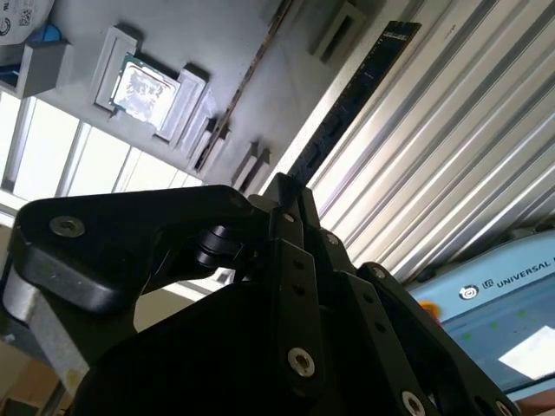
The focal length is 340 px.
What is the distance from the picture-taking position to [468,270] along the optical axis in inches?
11.74

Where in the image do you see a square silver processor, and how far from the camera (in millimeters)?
(143, 86), 224 millimeters

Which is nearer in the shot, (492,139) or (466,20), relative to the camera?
(466,20)

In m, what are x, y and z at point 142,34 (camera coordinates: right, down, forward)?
(-0.086, -0.111, 0.218)

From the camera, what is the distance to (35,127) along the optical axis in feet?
0.837

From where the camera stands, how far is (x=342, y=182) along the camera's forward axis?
28.5cm

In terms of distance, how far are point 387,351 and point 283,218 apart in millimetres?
53

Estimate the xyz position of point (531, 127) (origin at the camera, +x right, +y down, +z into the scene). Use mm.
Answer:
(198, -62, 264)

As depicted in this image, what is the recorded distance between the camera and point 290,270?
0.086 meters

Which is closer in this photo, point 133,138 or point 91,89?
point 91,89

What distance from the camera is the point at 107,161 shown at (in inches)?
10.64

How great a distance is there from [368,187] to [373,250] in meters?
0.067

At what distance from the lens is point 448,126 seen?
0.859 feet

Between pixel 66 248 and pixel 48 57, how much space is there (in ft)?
0.643

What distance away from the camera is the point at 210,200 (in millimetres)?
103

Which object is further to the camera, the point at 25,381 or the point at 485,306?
the point at 25,381

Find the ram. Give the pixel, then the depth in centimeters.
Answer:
(351, 99), 14.3 centimeters

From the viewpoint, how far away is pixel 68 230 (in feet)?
0.233

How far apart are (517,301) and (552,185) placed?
0.362 feet
